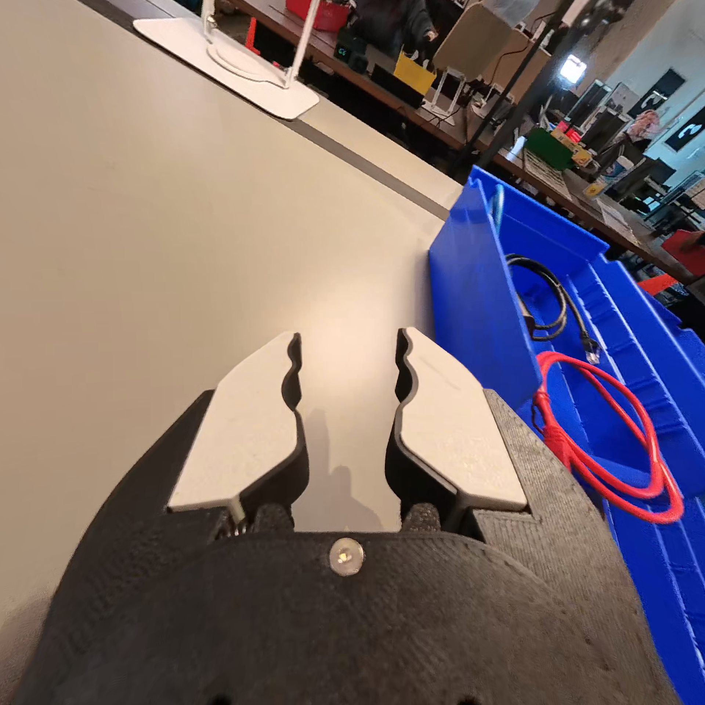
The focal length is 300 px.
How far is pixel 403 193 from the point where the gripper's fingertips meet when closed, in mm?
399

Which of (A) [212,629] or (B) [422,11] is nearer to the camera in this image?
(A) [212,629]

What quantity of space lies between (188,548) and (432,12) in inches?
119.17

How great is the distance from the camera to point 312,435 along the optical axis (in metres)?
0.199

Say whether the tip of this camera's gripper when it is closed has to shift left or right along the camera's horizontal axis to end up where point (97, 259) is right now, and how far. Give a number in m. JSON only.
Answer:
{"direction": "left", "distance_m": 0.173}

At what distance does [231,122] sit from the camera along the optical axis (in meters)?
0.362

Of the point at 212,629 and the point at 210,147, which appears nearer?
the point at 212,629

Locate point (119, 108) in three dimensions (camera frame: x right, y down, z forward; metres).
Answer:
(-0.230, -0.240, 0.292)

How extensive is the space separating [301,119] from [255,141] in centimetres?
13.2

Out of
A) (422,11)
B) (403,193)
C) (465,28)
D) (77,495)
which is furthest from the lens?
(422,11)

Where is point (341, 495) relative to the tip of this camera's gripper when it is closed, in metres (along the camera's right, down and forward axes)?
(-0.006, 0.099, 0.042)

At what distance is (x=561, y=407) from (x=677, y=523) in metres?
0.227

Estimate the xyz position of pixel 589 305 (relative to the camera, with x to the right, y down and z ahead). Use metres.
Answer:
(0.290, -0.057, 0.363)

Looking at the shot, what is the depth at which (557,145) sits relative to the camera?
5.478ft

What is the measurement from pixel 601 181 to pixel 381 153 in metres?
1.855

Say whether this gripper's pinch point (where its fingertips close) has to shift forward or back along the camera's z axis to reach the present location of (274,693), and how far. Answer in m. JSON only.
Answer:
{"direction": "back", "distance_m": 0.107}

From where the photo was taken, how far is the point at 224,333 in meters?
0.212

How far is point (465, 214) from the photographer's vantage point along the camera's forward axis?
1.011 feet

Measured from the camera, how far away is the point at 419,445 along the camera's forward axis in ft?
0.243

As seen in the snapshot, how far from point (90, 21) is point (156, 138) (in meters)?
0.225

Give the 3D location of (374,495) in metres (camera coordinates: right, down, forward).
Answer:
(0.014, 0.094, 0.195)

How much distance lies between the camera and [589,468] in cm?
20.5

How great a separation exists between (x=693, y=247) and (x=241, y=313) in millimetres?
2503

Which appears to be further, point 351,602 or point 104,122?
point 104,122

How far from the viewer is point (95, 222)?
0.216 metres

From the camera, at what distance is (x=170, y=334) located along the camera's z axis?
19.6 cm

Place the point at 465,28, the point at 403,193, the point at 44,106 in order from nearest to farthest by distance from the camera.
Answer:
the point at 44,106, the point at 403,193, the point at 465,28
